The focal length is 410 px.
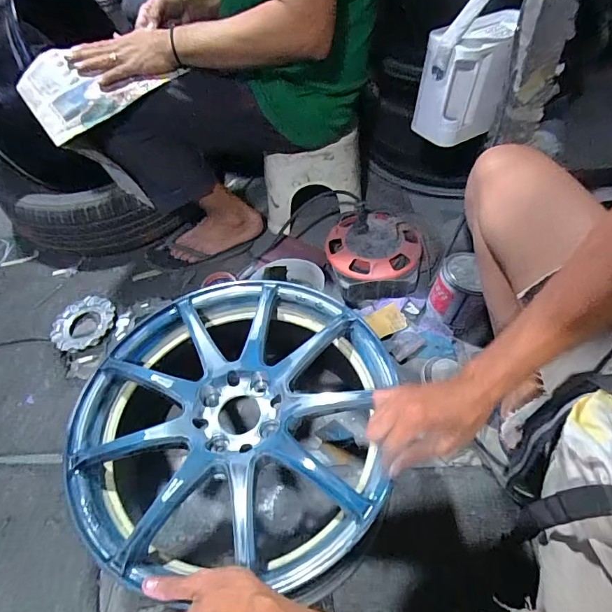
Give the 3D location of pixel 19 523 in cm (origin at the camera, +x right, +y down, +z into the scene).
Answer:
(-44.3, 33.7, 64.3)

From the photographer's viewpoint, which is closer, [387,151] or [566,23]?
[566,23]

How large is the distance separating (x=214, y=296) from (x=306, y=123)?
0.383 meters

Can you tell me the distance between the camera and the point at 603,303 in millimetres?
382

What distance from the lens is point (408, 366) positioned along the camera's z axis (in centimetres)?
78.9

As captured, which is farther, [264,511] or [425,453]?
[264,511]

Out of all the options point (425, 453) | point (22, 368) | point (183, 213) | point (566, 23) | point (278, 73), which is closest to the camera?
point (425, 453)

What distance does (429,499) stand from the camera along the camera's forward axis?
64.1cm

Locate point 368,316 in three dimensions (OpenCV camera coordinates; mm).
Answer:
(130, 22, 854)

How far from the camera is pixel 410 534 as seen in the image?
613 mm

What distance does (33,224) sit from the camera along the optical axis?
3.010ft

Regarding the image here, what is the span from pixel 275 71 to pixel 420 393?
0.572 meters

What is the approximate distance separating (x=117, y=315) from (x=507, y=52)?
0.851 meters

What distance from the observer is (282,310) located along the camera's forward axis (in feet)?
2.241

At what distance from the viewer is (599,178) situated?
29.52 inches

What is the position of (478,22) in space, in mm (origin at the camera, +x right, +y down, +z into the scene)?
(271, -445, 639)

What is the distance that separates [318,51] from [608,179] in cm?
56.7

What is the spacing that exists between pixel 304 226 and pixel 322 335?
0.518m

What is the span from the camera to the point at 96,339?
0.856 meters

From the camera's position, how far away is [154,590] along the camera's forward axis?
41.1 centimetres

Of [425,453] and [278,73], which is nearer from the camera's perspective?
[425,453]

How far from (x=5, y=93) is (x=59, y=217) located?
25.8 centimetres

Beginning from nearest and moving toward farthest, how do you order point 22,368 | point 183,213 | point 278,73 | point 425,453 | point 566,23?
point 425,453
point 566,23
point 278,73
point 22,368
point 183,213
